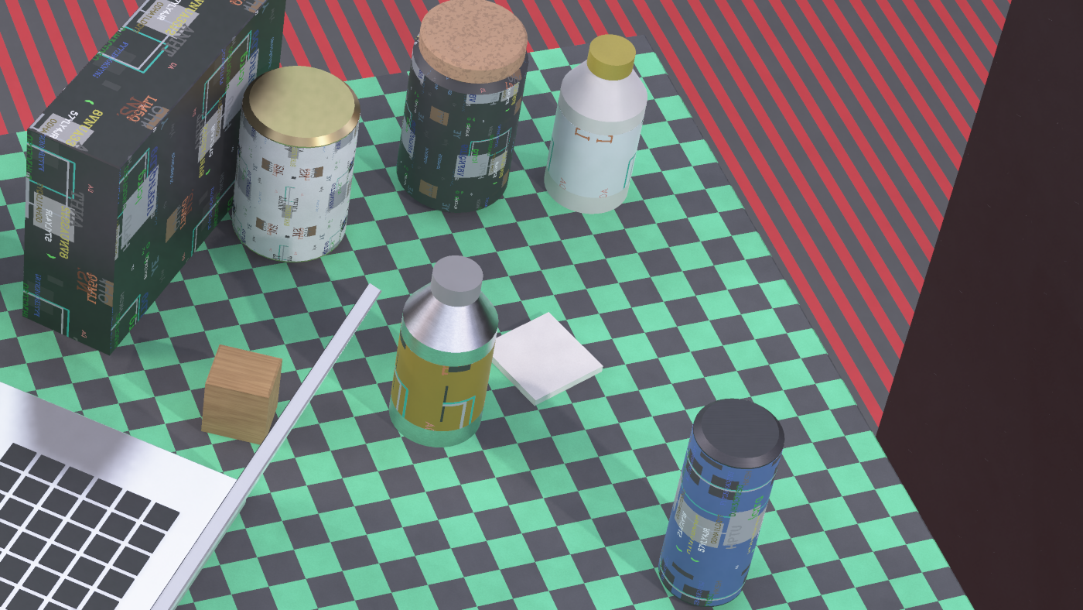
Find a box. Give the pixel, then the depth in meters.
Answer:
(138, 162), 1.903 meters

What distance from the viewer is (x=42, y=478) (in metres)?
1.901

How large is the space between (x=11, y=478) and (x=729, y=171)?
1.777m

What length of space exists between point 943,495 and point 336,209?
2.607 ft

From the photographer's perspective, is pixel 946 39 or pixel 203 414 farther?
pixel 946 39

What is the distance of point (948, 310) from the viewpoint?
2.591 meters

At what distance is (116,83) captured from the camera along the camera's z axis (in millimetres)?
1927

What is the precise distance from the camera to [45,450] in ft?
6.292

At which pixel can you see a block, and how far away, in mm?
[241,394], 1929 mm

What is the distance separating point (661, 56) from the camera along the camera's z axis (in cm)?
369.7

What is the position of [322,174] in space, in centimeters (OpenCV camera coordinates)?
(-13.7, -8.1, 201.3)

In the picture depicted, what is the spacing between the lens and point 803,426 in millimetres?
2030

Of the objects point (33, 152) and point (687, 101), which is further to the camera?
point (687, 101)

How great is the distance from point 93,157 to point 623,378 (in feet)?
1.227

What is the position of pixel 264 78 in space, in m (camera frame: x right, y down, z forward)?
(-0.174, -0.142, 2.024)

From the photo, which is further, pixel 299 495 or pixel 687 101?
pixel 687 101

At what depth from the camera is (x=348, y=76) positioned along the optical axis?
3.604 m

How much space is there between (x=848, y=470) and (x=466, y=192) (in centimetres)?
31.1

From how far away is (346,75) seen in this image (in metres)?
3.604
